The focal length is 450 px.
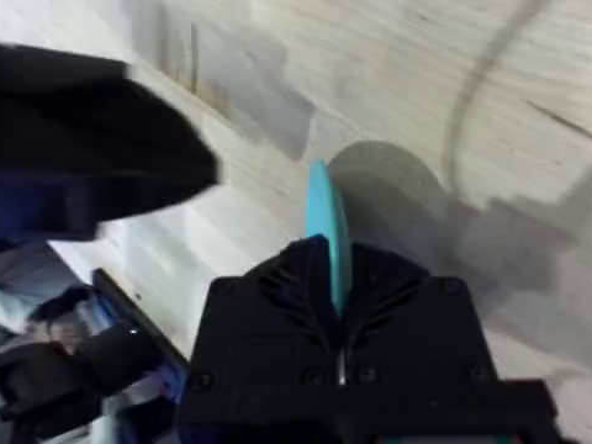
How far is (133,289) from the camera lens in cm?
50.6

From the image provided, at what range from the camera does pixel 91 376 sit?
0.462 meters

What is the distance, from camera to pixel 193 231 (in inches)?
14.68

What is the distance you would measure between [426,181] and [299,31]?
9.9cm

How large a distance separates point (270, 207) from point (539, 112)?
0.173m

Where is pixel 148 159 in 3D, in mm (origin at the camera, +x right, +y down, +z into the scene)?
(-62, -27, 198)

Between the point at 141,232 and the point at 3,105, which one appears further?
the point at 141,232

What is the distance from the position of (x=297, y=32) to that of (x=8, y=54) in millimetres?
129

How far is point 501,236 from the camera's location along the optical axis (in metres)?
0.191

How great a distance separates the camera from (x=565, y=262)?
176 mm

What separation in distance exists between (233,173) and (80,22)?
0.192m

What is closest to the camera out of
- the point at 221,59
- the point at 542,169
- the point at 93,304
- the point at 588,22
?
the point at 588,22

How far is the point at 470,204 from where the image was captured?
0.196 meters

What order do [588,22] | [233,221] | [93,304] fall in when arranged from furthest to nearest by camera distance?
[93,304], [233,221], [588,22]

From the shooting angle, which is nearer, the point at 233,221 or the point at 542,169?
the point at 542,169

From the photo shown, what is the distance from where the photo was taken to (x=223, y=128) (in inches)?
11.69

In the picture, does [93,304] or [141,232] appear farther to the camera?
[93,304]

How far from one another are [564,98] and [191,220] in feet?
0.922

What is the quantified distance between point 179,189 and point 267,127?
0.083 metres

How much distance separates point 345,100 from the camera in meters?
0.222

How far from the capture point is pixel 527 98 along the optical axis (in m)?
0.164

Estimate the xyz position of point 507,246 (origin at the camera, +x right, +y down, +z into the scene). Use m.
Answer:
(0.093, 0.011, 0.191)

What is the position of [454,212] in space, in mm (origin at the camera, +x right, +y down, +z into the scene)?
(73, -4, 203)
